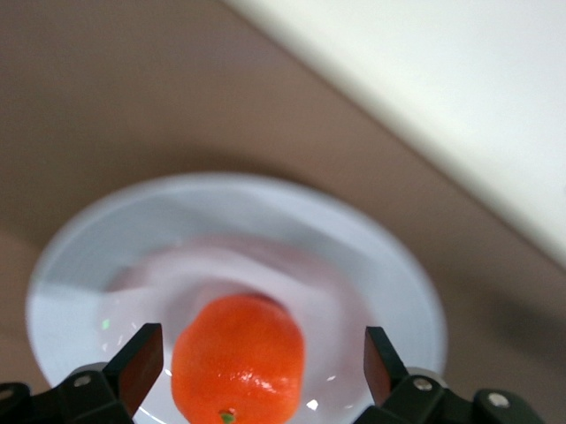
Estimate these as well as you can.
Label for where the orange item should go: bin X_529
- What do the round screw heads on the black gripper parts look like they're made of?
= They look like they're made of shiny metal.
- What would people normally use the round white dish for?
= Serving or holding food
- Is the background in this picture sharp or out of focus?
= The background is out of focus, with soft, blurry edges.
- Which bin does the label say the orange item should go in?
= The label says it should go in bin X_529.
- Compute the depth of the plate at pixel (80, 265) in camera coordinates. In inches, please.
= 7.3
